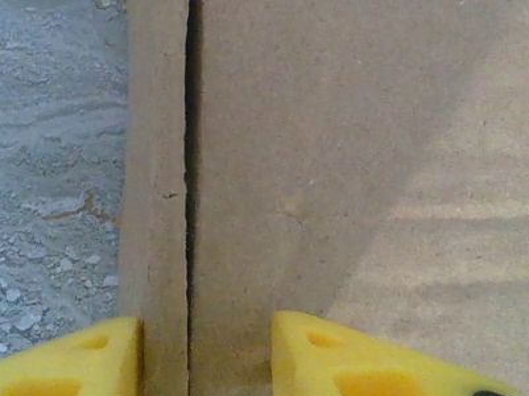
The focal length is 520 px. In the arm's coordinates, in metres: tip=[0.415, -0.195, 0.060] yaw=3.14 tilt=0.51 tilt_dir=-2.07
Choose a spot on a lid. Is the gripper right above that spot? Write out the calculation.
Lid: pixel (388, 69)
Where the gripper would land: (169, 294)
Gap right in the picture: about 0.060 m
Gap up in the picture: about 0.056 m
Picture right, in the arm's axes = (cos(yaw), sin(yaw)) = (cos(3.14), sin(3.14)) = (-1.000, 0.002)
Picture up, in the arm's axes = (-sin(yaw), cos(yaw)) = (-0.002, -1.000)
Move = gap right * picture right + gap up * picture up = 0.060 * (-1.000, 0.002) + 0.056 * (-0.002, -1.000) = (-0.060, -0.056) m
New position = tip + move = (0.415, -0.195) + (-0.060, -0.056) = (0.355, -0.251) m
Length of the move = sqrt((-0.060)^2 + (-0.056)^2) = 0.082 m
Lined up (within 0.02 m)? 0.082 >= 0.02, so no
